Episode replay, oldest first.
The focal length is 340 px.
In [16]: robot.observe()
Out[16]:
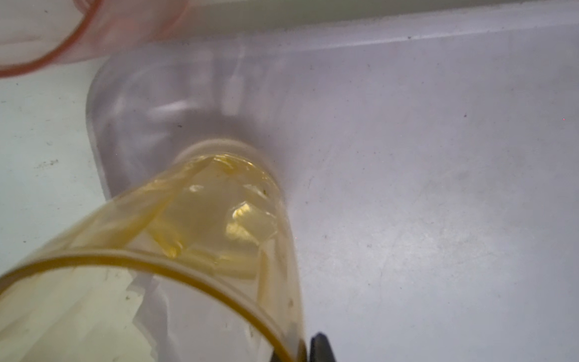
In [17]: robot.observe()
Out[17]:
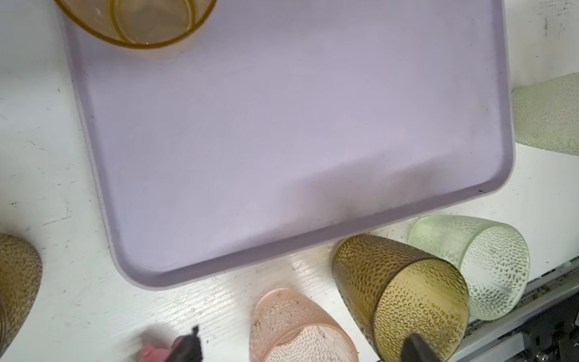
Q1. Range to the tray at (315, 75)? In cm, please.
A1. 28.2 cm

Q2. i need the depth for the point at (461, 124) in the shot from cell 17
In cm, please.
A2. 32.9 cm

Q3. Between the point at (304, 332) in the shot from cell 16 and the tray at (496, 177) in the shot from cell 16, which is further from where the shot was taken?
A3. The point at (304, 332) in the shot from cell 16

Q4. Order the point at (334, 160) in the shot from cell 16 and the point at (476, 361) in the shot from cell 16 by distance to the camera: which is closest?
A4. The point at (334, 160) in the shot from cell 16

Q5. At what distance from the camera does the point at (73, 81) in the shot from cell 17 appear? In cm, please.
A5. 23.5 cm

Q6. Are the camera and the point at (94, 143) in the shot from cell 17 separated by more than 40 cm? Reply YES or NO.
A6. NO

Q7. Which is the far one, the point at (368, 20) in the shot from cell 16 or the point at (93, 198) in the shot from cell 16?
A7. The point at (93, 198) in the shot from cell 16

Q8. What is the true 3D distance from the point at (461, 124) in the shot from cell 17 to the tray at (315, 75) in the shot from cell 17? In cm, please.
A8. 16.0 cm

